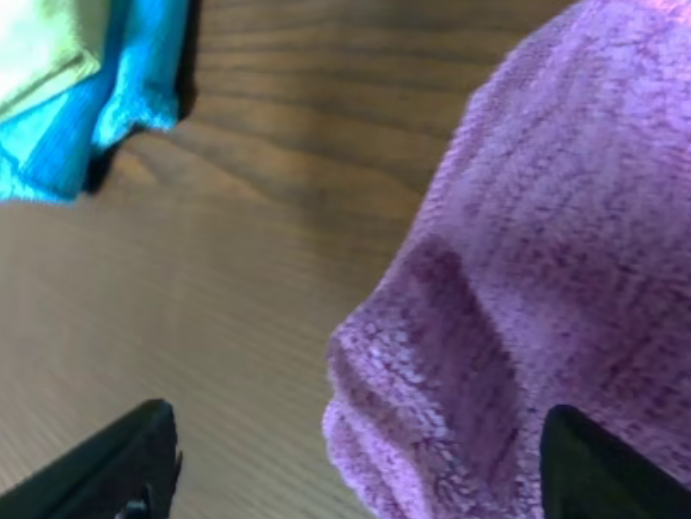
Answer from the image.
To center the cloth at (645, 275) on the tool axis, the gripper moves 4.6 centimeters to the right and 3.0 centimeters up.
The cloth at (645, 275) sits 5.5 centimeters from the gripper's fingertips.
